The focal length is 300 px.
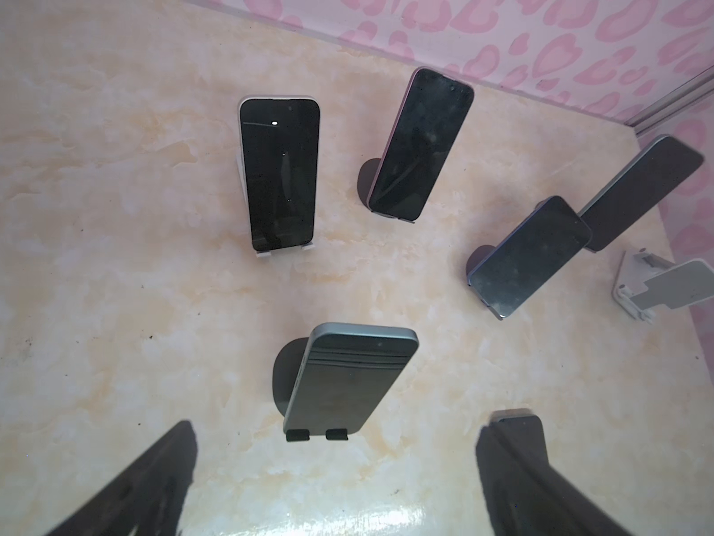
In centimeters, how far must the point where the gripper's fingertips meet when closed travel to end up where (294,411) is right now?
16.7

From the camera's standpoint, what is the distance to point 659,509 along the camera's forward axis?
43.4 cm

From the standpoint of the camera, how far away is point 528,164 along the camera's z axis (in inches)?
20.90

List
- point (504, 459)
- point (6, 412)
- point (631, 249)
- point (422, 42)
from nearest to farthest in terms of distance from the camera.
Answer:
1. point (504, 459)
2. point (6, 412)
3. point (422, 42)
4. point (631, 249)

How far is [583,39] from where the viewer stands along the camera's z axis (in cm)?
52.2

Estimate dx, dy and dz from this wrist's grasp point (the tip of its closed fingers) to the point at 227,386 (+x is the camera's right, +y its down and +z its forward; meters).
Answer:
(-0.123, 0.060, 0.199)

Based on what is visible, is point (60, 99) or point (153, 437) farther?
point (60, 99)

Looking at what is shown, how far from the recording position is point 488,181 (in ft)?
1.61

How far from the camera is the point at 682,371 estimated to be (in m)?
0.52

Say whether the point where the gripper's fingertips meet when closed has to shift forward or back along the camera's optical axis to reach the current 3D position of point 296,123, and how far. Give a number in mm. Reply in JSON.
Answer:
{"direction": "forward", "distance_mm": 164}

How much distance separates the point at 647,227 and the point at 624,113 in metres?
0.25

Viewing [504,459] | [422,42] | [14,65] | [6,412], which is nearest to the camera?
[504,459]

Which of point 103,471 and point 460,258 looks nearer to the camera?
point 103,471

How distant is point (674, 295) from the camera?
18.75 inches

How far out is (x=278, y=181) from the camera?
28.4cm

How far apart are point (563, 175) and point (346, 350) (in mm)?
556

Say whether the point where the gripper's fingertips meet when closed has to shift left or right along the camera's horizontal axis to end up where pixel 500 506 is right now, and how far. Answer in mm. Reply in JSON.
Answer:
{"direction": "right", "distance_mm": 48}

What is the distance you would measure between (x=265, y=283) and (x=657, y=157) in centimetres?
48.6

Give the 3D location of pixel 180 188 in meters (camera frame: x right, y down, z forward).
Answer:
(-0.201, -0.084, 0.326)

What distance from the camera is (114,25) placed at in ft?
1.15

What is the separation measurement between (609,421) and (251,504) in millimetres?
481

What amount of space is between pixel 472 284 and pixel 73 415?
433 millimetres

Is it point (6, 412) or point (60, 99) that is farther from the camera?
point (60, 99)

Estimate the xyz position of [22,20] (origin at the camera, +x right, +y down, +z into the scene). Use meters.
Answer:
(-0.380, -0.263, 0.314)

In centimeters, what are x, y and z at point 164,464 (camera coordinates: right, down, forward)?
(-5.0, 4.7, 7.4)

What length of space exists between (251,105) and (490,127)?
434 mm

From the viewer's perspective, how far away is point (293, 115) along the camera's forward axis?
25.3 centimetres
